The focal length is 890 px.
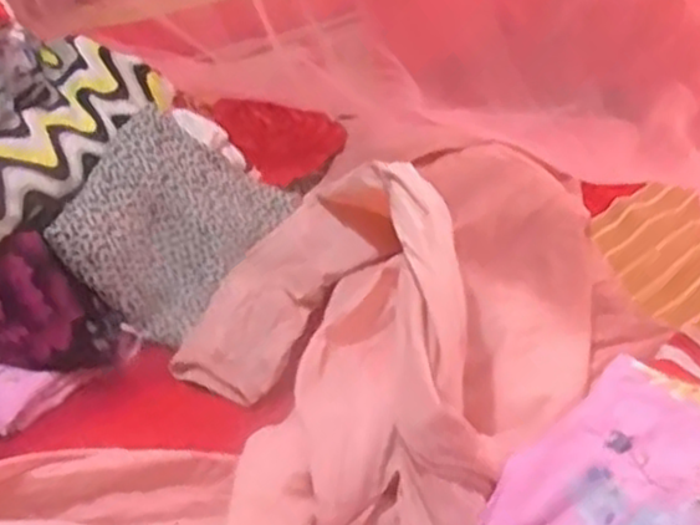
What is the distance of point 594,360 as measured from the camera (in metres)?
0.66

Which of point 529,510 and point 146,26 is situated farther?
point 146,26

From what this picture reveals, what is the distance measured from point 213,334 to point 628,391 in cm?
31.5

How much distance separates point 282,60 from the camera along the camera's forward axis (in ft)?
3.87

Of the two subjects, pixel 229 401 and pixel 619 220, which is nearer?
pixel 229 401

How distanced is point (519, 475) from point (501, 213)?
0.28 metres

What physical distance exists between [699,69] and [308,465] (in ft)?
2.19

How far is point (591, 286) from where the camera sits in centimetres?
71.5

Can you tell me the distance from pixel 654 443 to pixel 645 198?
403mm

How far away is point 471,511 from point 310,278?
0.25 m

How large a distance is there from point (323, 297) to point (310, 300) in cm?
1.3

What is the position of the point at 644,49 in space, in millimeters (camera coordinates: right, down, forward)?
(326, -236, 971)

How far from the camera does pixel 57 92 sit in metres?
0.82

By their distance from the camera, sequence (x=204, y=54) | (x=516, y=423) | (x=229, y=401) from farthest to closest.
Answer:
(x=204, y=54)
(x=229, y=401)
(x=516, y=423)

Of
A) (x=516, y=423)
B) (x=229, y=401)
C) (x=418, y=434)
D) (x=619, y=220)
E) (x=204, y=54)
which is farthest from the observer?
(x=204, y=54)

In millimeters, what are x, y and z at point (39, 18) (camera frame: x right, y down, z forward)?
(-399, -314, 1158)

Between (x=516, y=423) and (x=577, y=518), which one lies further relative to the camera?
(x=516, y=423)

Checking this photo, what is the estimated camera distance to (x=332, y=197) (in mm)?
721

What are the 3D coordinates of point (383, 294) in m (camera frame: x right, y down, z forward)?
(0.026, 0.024, 0.682)

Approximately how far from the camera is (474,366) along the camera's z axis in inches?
26.49

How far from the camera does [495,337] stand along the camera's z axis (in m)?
0.67

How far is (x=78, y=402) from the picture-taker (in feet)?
2.19

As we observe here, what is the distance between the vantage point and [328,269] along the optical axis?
724 millimetres
